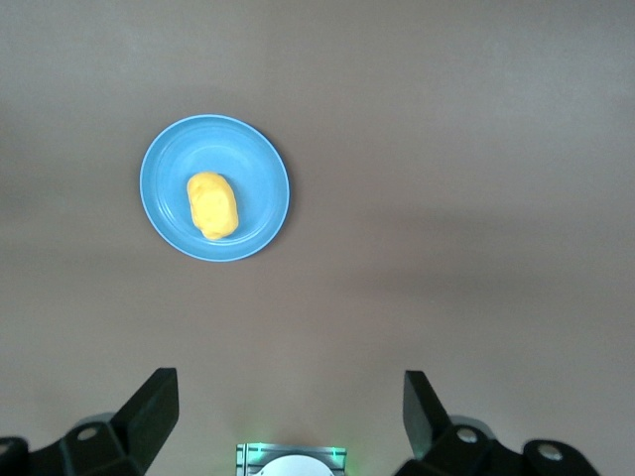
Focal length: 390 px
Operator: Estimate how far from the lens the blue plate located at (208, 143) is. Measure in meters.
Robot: 0.509 m
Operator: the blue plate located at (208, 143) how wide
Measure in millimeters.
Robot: 198 mm
